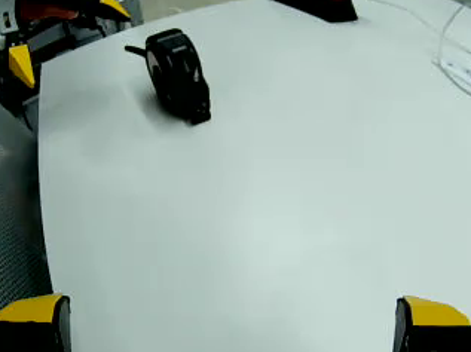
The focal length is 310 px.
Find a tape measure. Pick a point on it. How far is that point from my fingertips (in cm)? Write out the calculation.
Where the fingertips would meet: pixel (241, 288), depth ≈ 12.5 cm
Tape measure: pixel (177, 75), depth ≈ 31.6 cm
Forward = object depth - fingertip depth = 31.6 - 12.5 = 19.1 cm
Right of the fingertips ≈ -6.1 cm
Down from the fingertips ≈ -13.5 cm
Straight-line distance = √(forward² + right² + down²) = √(19.1² + (-6.1)² + (-13.5)²) = 24.2 cm
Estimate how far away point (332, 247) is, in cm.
21.5
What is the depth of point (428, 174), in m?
0.26
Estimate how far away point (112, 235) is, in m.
0.23
